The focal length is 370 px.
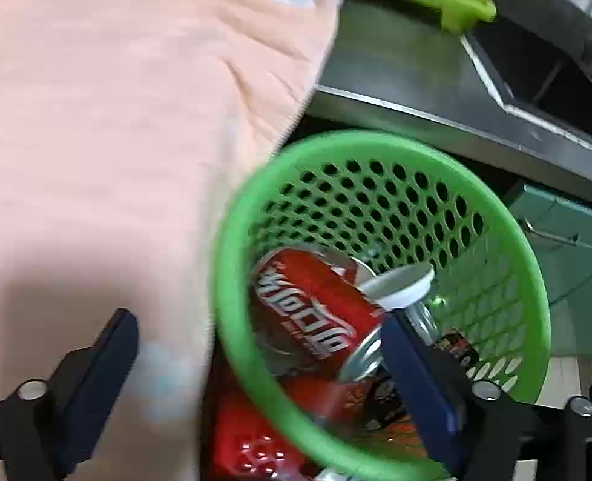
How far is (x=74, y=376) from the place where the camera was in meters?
0.07

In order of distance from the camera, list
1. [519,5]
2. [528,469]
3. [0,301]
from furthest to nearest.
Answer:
[528,469] → [519,5] → [0,301]

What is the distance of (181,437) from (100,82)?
241 mm

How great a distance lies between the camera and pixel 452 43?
0.42 m

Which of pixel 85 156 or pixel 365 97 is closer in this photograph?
pixel 85 156

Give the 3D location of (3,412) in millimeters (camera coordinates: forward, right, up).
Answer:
(58, -63, -40)

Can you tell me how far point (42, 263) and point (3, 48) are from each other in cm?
24.8

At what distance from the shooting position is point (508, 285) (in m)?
0.30

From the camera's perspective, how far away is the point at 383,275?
408 mm

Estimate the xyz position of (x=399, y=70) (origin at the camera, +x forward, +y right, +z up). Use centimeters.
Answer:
(33.8, 10.7, 16.7)

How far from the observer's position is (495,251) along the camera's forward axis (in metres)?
0.32

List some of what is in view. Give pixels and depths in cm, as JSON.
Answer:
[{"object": "can", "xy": [311, 308], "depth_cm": 26.4}, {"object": "basket", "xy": [523, 272], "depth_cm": 28.7}]

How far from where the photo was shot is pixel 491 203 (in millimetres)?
310

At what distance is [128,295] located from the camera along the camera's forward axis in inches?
6.37

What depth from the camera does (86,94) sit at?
0.721ft

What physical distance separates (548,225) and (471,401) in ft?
1.51

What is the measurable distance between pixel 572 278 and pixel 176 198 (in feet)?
2.23

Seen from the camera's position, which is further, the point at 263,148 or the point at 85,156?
the point at 263,148
